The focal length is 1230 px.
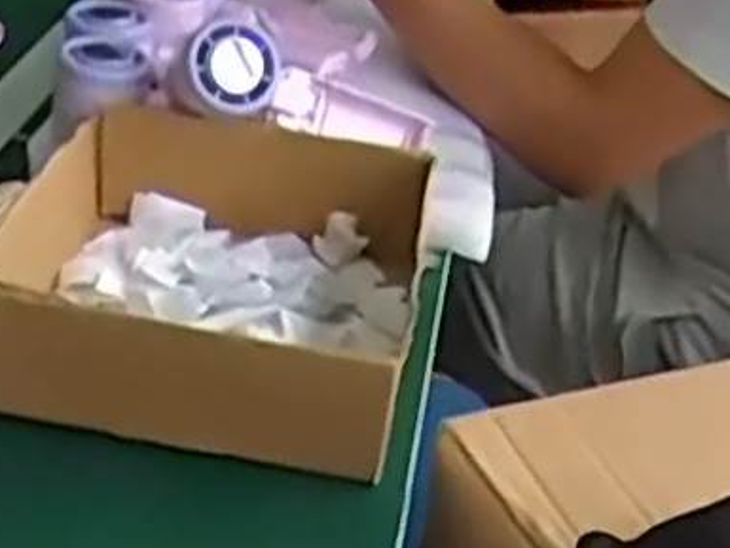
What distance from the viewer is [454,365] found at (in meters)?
1.066

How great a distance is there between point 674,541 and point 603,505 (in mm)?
58

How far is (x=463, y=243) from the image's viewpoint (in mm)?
727

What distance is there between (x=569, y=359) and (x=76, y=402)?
541 mm

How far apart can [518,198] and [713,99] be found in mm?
328

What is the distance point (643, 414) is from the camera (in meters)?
0.631

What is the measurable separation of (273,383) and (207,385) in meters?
0.030

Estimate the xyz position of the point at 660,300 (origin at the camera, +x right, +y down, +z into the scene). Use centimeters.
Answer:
(22.7, 2.0, 96.1)

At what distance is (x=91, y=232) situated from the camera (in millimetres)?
694

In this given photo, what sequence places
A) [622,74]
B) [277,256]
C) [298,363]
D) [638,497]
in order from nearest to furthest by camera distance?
[298,363] < [638,497] < [277,256] < [622,74]

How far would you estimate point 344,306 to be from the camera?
0.665m

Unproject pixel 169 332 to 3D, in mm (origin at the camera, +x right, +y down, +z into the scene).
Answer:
(-84, 25, 530)

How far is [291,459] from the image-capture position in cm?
55.6

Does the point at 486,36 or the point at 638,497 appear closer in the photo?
the point at 638,497

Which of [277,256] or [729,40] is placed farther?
[729,40]

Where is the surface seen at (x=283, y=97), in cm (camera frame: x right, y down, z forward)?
(-4.7, -10.1, 70.4)

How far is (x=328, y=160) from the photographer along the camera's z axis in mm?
706

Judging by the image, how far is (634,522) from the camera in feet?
1.847

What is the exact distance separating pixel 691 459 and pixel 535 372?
0.391m

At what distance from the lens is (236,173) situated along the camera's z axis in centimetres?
74.7

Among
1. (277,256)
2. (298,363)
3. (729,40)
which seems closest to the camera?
(298,363)

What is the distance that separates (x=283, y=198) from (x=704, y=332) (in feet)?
1.283

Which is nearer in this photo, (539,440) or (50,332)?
(50,332)
